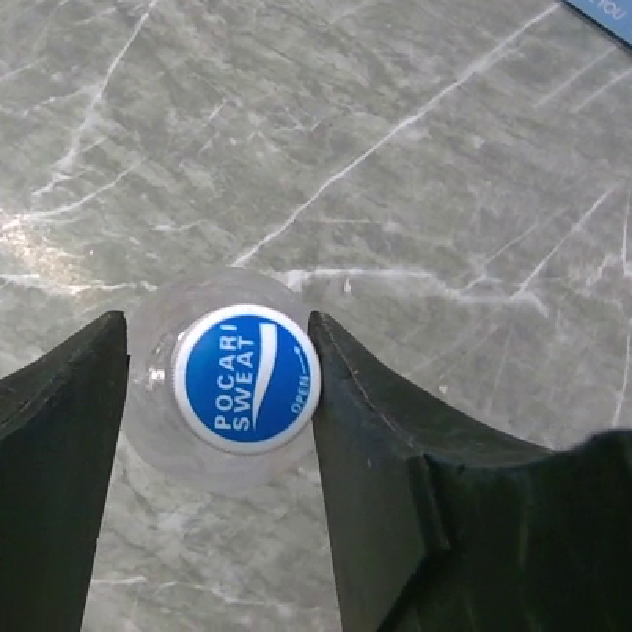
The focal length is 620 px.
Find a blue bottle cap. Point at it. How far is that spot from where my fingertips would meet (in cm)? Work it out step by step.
Where the fingertips would meet: pixel (214, 328), depth ≈ 14.9 cm
Blue bottle cap: pixel (247, 379), depth ≈ 11.8 cm
Forward = object depth - fingertip depth = 11.8 - 14.9 = -3.1 cm
Right of the fingertips ≈ 0.7 cm
Down from the fingertips ≈ 0.6 cm
Total distance = √(forward² + right² + down²) = √((-3.1)² + 0.7² + 0.6²) = 3.2 cm
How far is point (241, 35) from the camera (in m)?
0.370
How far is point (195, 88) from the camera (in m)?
0.359
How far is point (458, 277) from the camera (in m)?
0.354
